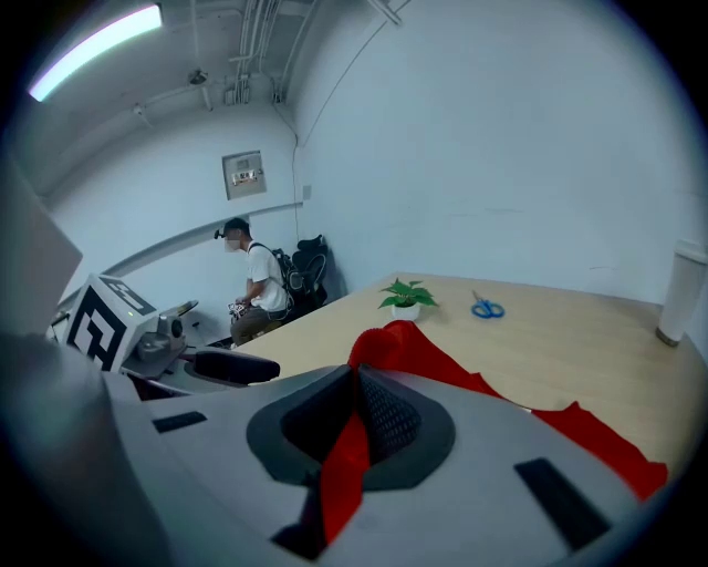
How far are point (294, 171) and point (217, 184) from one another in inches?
35.57

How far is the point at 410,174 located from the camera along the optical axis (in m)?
0.682

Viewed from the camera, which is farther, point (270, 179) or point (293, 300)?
point (270, 179)

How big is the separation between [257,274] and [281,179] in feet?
4.161

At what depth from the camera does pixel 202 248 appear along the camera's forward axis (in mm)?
1454

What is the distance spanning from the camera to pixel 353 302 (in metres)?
0.525

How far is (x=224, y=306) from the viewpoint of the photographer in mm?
1680

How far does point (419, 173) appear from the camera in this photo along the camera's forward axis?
0.641 m

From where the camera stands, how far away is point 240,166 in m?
1.454

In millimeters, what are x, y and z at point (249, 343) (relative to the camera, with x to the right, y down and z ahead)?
(-285, 165, 392)

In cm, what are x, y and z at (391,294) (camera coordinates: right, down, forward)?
(11.4, 3.7, 53.2)

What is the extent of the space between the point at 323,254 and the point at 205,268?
137.5 centimetres

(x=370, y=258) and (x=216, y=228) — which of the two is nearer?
(x=370, y=258)

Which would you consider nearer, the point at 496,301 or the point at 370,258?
the point at 496,301

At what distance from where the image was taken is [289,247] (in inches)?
75.56

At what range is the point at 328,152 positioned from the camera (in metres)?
1.191

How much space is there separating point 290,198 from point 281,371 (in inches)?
78.91
